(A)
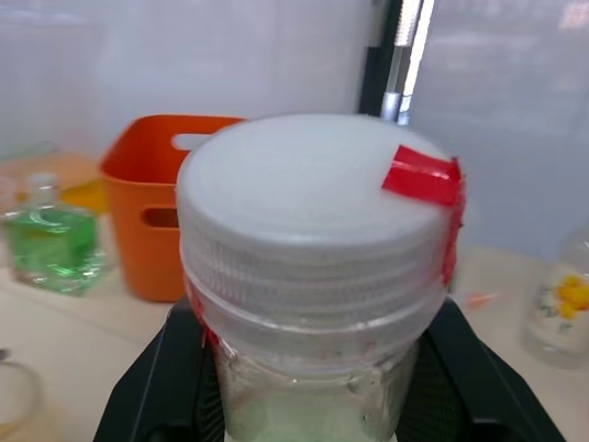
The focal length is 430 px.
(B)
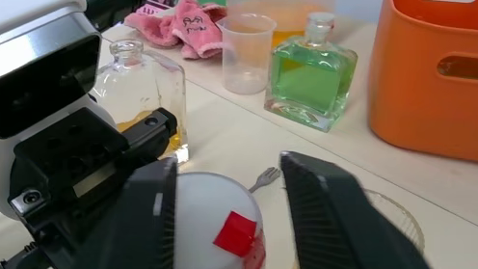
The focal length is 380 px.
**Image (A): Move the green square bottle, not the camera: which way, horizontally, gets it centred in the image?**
right

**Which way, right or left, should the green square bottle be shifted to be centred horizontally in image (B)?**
left

